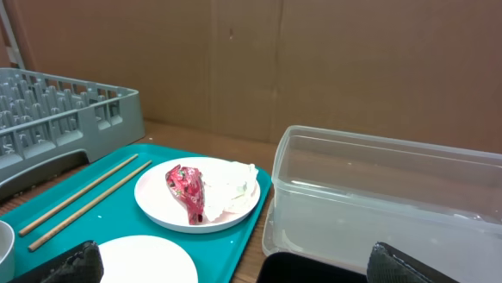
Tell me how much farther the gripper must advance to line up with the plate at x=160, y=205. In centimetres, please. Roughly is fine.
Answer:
26 centimetres
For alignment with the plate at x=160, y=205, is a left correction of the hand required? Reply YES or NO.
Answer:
YES
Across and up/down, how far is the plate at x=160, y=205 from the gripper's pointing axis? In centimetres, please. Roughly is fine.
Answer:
11 centimetres to the left, 16 centimetres down
